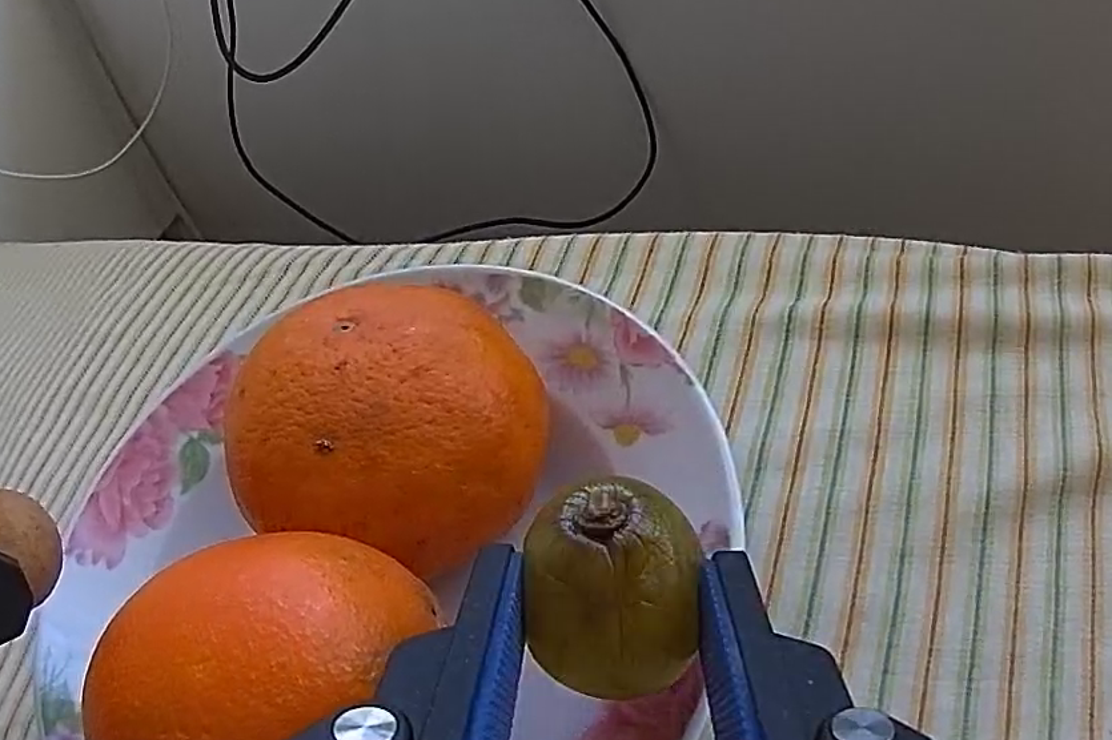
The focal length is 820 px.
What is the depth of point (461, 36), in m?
0.428
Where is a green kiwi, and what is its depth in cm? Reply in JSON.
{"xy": [613, 604], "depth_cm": 11.0}
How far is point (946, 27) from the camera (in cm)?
34.5
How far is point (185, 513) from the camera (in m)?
0.202
